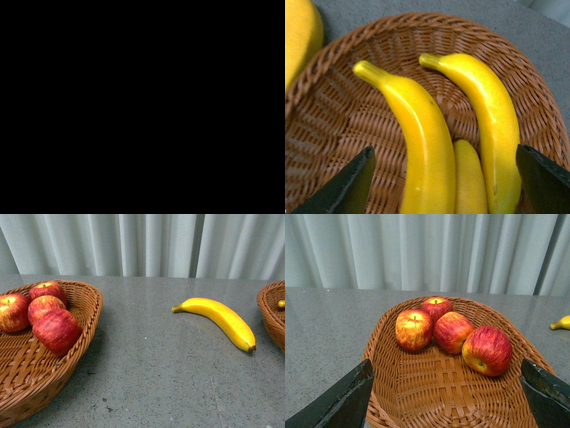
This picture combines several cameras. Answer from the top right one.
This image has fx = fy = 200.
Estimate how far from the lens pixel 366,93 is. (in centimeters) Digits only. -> 23.1
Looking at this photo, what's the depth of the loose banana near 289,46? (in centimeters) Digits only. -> 20.5
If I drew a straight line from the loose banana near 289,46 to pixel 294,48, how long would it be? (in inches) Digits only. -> 0.2
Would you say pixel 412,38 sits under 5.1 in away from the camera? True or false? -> false
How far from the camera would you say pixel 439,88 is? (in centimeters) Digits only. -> 25.3
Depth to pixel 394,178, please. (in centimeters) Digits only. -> 20.7
